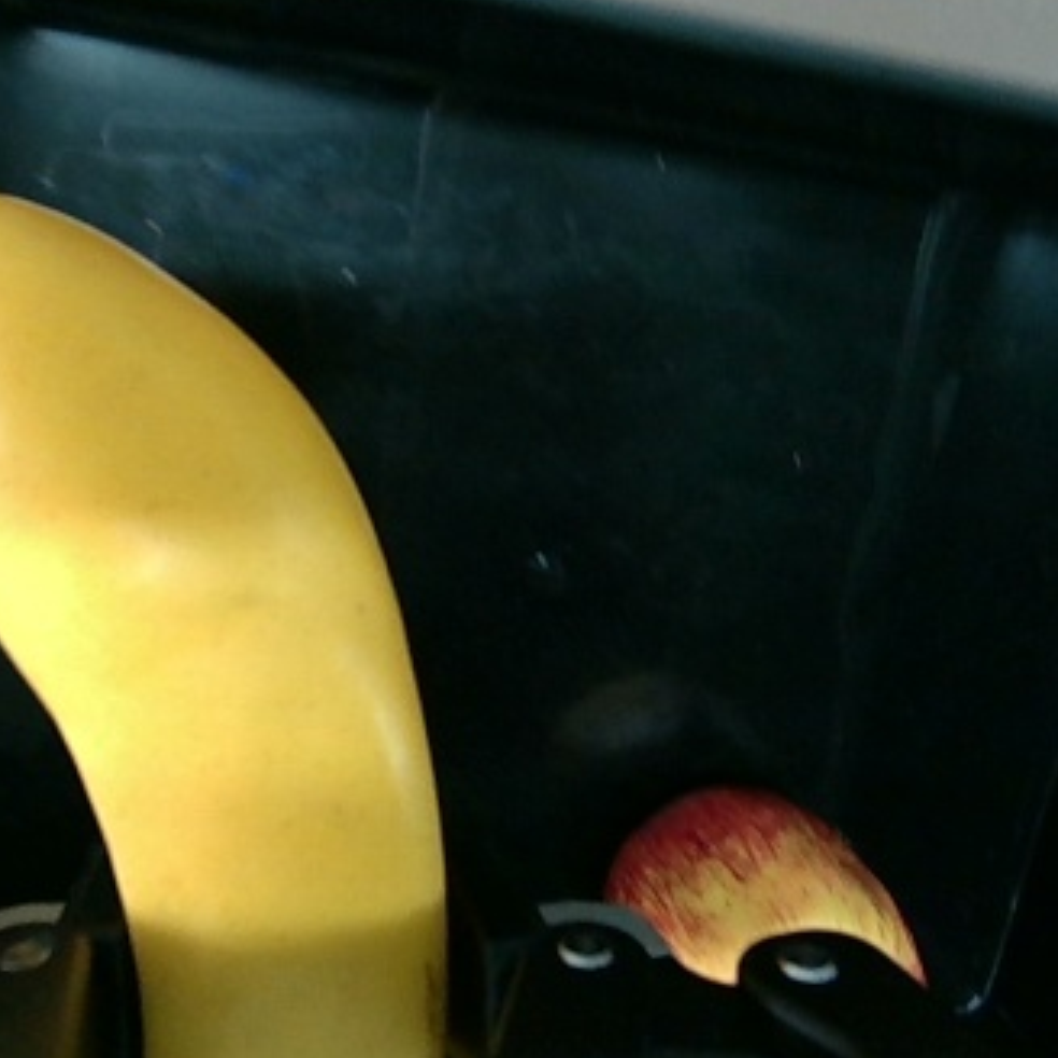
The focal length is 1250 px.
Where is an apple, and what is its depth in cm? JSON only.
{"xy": [730, 866], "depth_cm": 28.2}
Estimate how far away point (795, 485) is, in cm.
30.9
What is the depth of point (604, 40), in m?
0.223
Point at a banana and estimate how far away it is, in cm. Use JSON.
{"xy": [127, 491], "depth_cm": 11.2}
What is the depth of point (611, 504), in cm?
30.5
